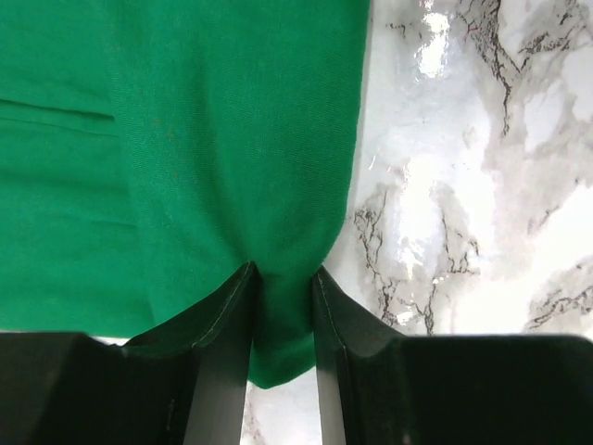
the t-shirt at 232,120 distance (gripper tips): 62 millimeters.
